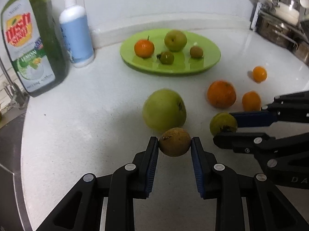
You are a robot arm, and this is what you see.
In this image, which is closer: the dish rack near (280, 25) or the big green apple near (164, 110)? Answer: big green apple
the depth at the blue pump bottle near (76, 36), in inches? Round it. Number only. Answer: 8
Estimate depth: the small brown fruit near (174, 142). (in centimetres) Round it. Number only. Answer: 11
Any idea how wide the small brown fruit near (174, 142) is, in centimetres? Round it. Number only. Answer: 3
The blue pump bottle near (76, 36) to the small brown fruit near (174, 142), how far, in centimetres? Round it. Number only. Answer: 26
